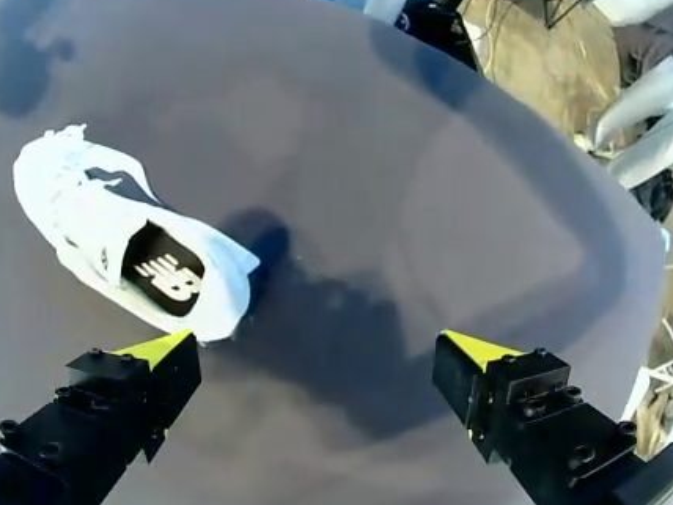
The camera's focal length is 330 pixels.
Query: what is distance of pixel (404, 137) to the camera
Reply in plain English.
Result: The scene depth at pixel (404, 137) is 13.0 in.
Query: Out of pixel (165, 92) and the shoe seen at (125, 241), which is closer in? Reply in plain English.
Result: In the comparison between pixel (165, 92) and the shoe seen at (125, 241), the closer to the camera is the shoe seen at (125, 241).
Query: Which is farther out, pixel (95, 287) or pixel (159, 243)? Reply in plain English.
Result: Ranking pixel (95, 287) and pixel (159, 243) by depth, the farther comes out as pixel (159, 243).
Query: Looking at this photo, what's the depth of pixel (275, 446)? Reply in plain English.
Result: The camera is separated from pixel (275, 446) by 11.6 in.
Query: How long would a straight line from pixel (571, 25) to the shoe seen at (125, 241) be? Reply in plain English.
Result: Measured point to point, pixel (571, 25) and the shoe seen at (125, 241) are 102.0 in apart.
